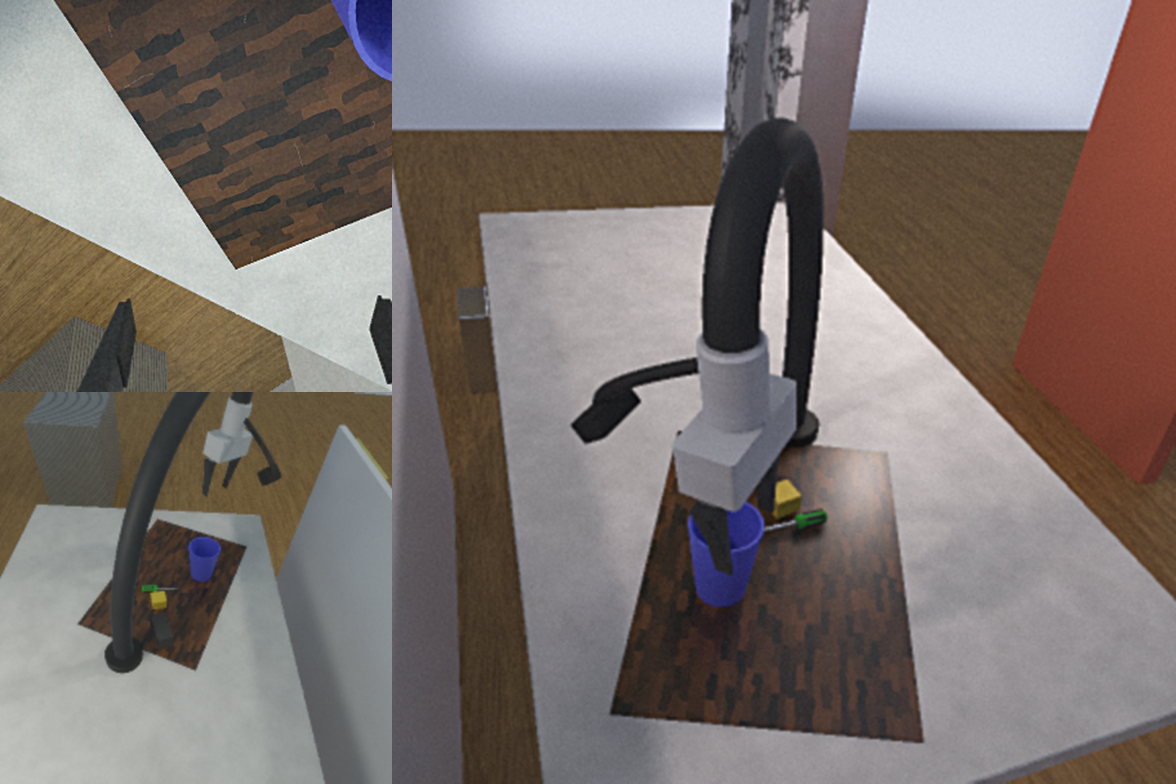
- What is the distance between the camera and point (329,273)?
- 47.3 cm
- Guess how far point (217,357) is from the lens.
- 205.9 cm
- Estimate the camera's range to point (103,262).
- 162.3 cm
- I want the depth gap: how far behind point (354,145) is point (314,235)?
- 6.1 cm
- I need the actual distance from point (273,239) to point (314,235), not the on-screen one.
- 3.8 cm
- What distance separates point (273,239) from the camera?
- 43.2 cm
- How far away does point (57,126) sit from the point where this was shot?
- 34.3 cm
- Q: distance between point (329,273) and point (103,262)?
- 124.4 cm
